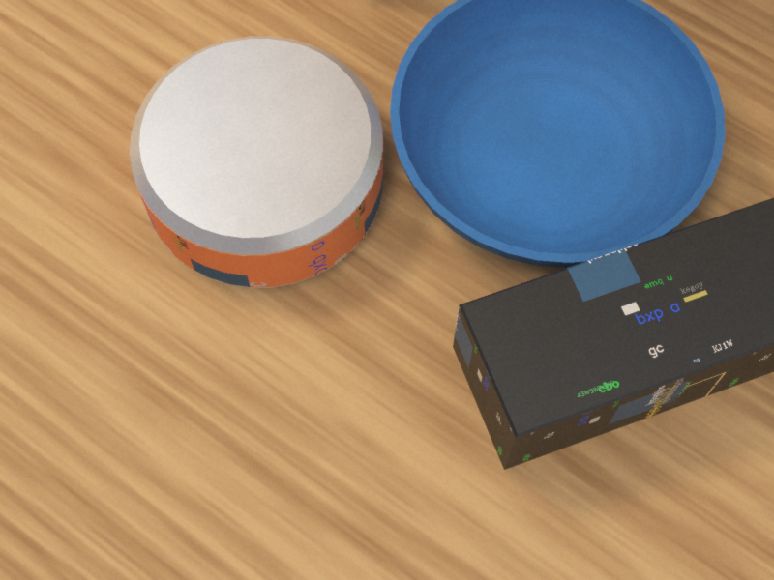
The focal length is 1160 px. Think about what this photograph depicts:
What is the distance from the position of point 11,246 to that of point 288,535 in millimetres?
143

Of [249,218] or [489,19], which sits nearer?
[249,218]

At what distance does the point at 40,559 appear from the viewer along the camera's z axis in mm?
365

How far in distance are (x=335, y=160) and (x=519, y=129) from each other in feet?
0.258

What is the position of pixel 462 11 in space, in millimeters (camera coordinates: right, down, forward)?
(27, -99, 413)

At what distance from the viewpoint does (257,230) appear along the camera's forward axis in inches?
14.64

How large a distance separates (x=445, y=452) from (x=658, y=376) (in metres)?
0.074

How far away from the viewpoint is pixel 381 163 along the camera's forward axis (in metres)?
0.392

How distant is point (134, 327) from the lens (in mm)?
396

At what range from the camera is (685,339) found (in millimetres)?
354

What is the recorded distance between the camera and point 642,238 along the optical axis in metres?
0.374

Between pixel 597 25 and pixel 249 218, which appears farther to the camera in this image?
pixel 597 25

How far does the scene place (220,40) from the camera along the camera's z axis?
444 mm

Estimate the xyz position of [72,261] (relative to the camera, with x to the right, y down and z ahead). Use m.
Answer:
(-0.110, -0.010, 0.406)

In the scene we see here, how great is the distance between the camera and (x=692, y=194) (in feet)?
1.257

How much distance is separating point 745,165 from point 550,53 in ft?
0.268

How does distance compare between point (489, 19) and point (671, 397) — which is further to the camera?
point (489, 19)
